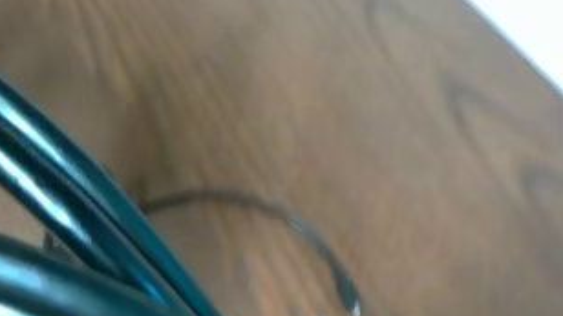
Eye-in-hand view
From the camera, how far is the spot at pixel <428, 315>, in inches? 14.4in
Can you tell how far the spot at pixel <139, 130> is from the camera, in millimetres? 398mm
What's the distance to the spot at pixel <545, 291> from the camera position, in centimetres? 39.3cm
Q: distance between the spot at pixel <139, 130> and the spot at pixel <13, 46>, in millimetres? 109mm
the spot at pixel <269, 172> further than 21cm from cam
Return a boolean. true
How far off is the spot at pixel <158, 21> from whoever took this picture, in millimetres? 457mm
